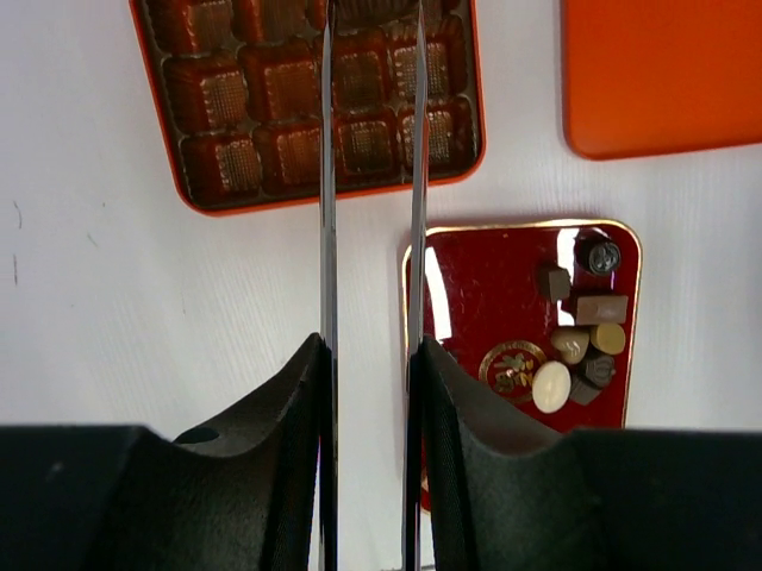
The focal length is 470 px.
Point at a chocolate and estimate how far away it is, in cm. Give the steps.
Position in the image: (597, 309)
Endpoints: (577, 311), (627, 308)
Size in pixels = sqrt((627 - 577)**2 + (311 - 308)**2) = 50 px
Physical size ~ 3.6 cm
Depth = focal length * physical size / size in pixels = 470 * 3.6 / 50 = 33.8 cm
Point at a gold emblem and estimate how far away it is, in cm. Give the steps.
Position in the image: (508, 368)
Endpoints: (484, 357), (533, 377)
Size in pixels = sqrt((533 - 484)**2 + (377 - 357)**2) = 53 px
Physical size ~ 4.2 cm
Depth = focal length * physical size / size in pixels = 470 * 4.2 / 53 = 37.2 cm
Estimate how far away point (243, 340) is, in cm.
35.9
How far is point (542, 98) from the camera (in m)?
0.310
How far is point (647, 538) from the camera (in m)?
0.030
